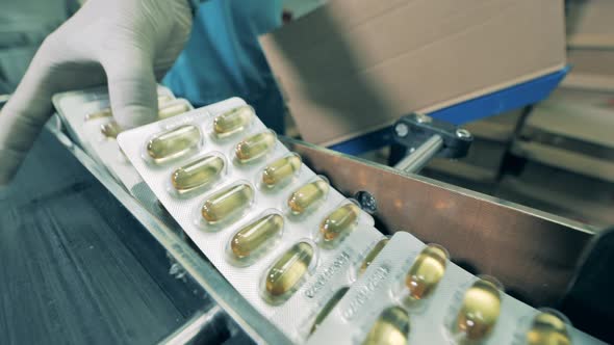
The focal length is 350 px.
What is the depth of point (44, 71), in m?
0.184
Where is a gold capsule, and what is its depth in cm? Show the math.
Location: (288, 272)
Edges: (267, 299), (309, 244)
Span in pixels = √((309 − 267)² + (299 − 244)²) = 69 px
Physical span ≈ 2.2 cm
Depth = focal length × physical span / span in pixels = 350 × 2.2 / 69 = 11.2 cm
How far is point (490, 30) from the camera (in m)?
0.197
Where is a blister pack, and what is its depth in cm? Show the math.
Location: (253, 209)
Edges: (151, 124), (344, 286)
Span in pixels = √((344 − 151)² + (286 − 124)²) = 252 px
Physical span ≈ 9.4 cm
Depth = focal length × physical span / span in pixels = 350 × 9.4 / 252 = 13.1 cm
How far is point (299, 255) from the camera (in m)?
0.119
